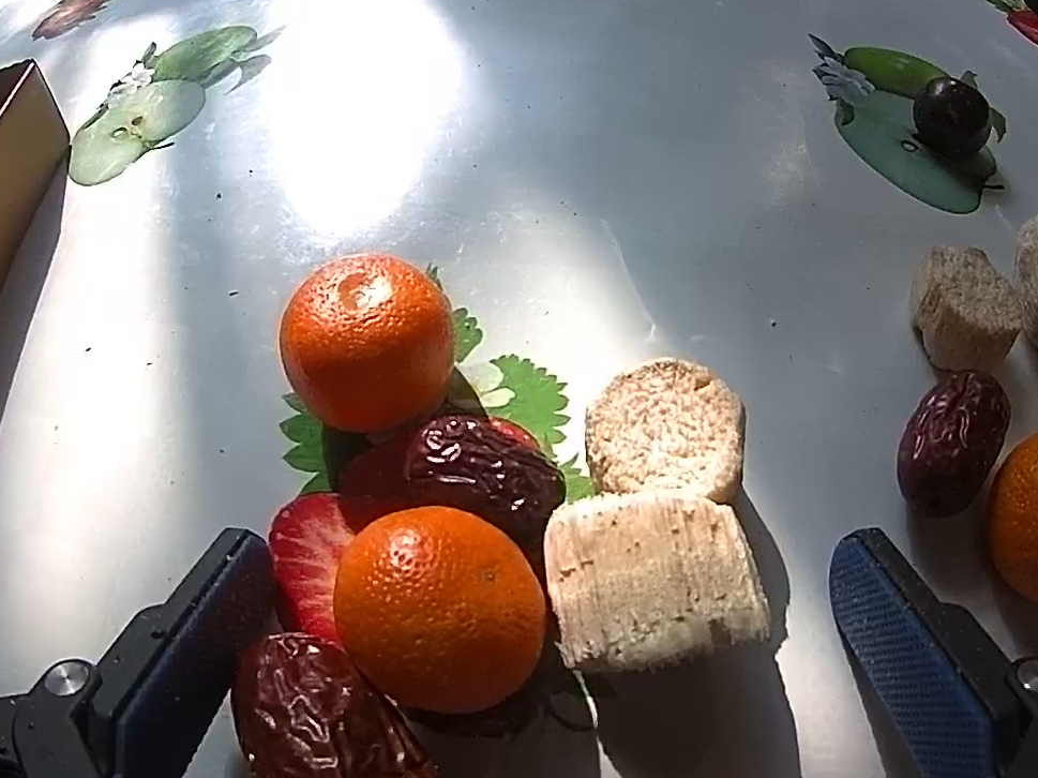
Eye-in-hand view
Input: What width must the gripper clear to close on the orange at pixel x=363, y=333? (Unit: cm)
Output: 3.2 cm
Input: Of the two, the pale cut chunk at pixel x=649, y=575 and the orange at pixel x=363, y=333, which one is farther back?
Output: The orange
